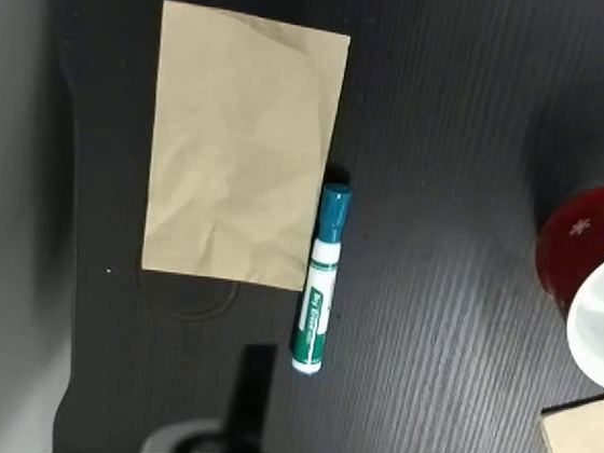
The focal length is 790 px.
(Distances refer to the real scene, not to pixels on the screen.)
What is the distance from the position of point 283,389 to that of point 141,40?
252mm

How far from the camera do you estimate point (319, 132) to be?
0.482 m

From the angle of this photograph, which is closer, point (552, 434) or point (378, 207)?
point (378, 207)

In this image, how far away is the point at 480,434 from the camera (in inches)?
21.95

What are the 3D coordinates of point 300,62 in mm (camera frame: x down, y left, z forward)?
(-95, 0, 469)

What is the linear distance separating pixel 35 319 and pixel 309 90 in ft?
1.500

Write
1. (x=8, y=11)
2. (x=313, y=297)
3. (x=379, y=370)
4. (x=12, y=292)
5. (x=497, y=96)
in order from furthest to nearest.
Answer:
(x=12, y=292) > (x=8, y=11) > (x=379, y=370) > (x=313, y=297) > (x=497, y=96)

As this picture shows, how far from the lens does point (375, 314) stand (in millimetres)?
528

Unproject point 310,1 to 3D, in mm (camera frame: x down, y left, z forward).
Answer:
(-127, -5, 461)

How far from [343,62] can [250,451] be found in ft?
1.236

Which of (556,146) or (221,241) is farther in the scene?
(221,241)

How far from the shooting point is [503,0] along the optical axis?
450 mm

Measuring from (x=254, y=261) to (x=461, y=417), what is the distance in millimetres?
188

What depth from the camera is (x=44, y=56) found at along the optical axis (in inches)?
28.38

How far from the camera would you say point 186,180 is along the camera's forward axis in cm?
49.9

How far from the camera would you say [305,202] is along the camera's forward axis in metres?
0.497

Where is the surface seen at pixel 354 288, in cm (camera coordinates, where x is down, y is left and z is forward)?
(4.1, -3.5, 52.2)

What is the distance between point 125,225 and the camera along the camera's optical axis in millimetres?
521

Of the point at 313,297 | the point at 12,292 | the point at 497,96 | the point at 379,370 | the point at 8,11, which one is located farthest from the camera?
the point at 12,292

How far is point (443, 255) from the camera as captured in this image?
1.664 feet

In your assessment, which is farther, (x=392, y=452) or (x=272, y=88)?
(x=392, y=452)

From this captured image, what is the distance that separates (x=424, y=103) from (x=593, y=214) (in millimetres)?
119

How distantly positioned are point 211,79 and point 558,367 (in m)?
0.298
